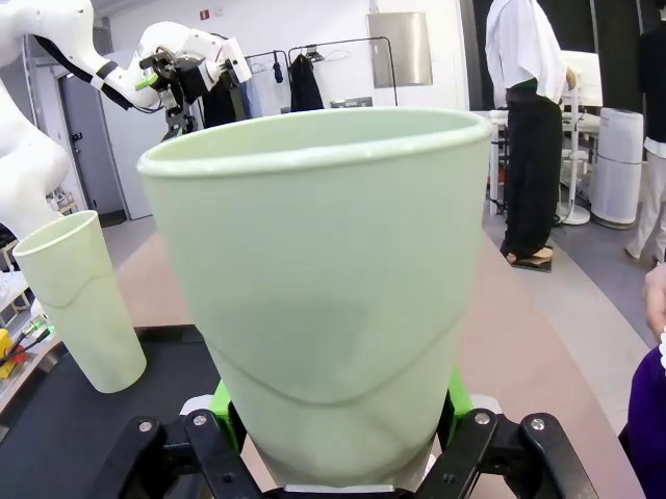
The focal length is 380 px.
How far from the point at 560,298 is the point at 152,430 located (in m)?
1.957

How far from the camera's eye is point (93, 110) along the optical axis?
3.535 m

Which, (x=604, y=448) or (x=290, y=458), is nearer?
(x=290, y=458)

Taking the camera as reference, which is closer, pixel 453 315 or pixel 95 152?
pixel 453 315

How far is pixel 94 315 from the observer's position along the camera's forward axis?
26.7 centimetres

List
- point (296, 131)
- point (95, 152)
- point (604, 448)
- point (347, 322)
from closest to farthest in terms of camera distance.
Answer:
point (347, 322) → point (296, 131) → point (604, 448) → point (95, 152)

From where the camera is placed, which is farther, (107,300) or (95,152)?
(95,152)

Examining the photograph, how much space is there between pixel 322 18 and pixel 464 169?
3964 millimetres

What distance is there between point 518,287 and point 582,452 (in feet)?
0.699

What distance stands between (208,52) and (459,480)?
2.121 feet

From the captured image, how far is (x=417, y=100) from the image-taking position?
3510 millimetres

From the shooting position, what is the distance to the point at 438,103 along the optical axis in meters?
3.513

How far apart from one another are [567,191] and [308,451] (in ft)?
10.336

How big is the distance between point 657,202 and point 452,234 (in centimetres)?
243.8

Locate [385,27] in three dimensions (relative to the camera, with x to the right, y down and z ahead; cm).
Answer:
(47.0, -229.8, 322.5)

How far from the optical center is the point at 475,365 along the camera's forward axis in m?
0.290

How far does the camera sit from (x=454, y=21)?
3.182 metres

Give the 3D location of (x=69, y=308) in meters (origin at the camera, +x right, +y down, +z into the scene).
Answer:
(-0.216, 0.039, 0.249)

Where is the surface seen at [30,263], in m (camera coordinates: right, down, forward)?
(-0.235, 0.003, 0.221)

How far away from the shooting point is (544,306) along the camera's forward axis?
1631mm

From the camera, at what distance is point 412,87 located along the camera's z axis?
3.467 meters

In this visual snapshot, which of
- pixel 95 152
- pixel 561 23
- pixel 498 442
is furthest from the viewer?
pixel 95 152

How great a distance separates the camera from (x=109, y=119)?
3505 mm
